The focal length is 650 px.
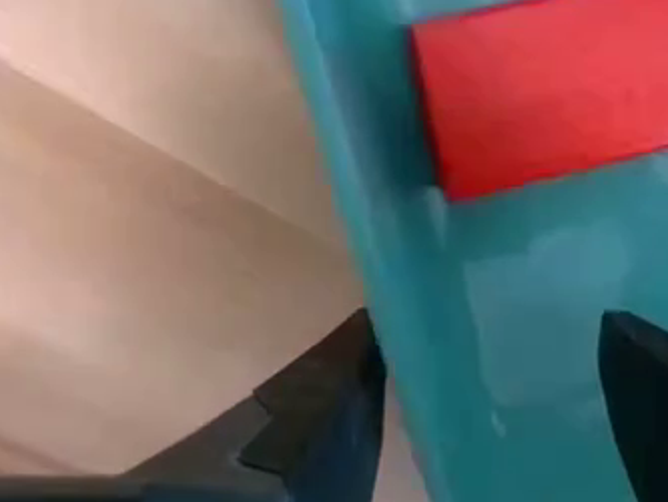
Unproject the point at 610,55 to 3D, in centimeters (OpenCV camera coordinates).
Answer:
(4.6, -3.3, 10.1)

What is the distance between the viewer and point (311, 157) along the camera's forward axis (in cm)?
12.4

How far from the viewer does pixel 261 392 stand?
0.08m

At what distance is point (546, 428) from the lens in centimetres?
14.3

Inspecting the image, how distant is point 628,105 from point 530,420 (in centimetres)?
7.5

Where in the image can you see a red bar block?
(586, 75)

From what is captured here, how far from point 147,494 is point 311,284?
9.3cm

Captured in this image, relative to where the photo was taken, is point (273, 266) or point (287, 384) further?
point (273, 266)

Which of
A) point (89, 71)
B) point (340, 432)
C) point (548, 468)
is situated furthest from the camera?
point (548, 468)

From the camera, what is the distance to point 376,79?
0.12 meters

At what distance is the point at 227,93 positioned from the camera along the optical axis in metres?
0.12

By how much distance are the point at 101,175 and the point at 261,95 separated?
3.2cm

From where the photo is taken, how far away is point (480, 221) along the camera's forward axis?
128mm

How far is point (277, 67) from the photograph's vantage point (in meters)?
0.12

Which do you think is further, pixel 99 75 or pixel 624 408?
pixel 99 75

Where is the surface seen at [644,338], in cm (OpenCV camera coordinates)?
(4.4, 1.2, 8.7)

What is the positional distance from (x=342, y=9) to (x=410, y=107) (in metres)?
0.02

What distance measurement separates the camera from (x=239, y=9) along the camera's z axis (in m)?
0.12
